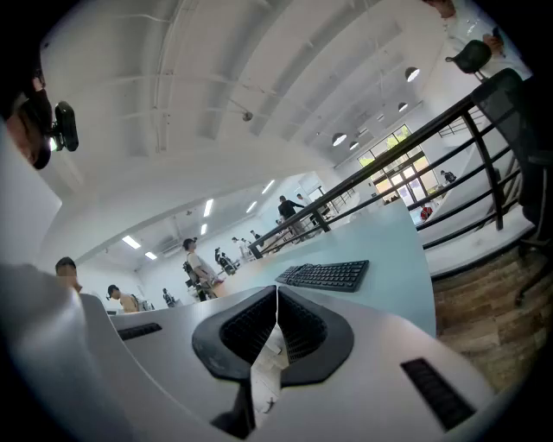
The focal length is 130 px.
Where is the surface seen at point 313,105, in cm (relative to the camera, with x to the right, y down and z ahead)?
(124.1, -393.7, 339.7)

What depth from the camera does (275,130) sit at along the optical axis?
396.9 centimetres

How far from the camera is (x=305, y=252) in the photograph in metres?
0.931

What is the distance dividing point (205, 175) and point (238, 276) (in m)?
2.078

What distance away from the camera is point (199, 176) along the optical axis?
230.9cm

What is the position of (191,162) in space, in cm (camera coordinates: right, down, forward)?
(-174.8, -126.5, 229.0)

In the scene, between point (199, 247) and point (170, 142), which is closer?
point (170, 142)

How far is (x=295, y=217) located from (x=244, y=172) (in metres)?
2.283

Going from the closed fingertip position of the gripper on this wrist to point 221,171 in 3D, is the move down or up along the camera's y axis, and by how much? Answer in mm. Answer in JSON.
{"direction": "up", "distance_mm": 1216}

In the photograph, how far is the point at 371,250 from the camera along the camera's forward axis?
1.396 feet

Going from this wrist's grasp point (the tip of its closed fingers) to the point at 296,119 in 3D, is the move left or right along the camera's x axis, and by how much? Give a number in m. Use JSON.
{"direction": "right", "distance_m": 0.730}

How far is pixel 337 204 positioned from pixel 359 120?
171.52 inches

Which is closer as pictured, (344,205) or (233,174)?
(233,174)

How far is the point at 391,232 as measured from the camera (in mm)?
428

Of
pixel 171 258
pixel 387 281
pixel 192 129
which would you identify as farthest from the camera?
pixel 171 258

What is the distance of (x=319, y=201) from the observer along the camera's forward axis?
1.143m

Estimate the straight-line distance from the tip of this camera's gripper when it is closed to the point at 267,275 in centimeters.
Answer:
90.4

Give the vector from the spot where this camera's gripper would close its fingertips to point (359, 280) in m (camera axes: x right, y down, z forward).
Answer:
(0.259, 0.119, 0.229)

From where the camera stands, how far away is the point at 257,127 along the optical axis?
3.441m

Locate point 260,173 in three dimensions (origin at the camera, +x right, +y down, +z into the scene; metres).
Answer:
(-0.417, -1.370, 3.387)

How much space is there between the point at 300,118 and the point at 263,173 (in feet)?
8.669

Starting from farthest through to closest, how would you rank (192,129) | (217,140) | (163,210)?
(217,140), (192,129), (163,210)

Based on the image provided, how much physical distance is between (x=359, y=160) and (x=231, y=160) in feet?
23.290

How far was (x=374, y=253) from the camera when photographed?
0.401 meters

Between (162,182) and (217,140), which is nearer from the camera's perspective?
(162,182)

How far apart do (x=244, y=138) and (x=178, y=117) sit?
198.7 centimetres

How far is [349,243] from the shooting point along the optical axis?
61.2cm
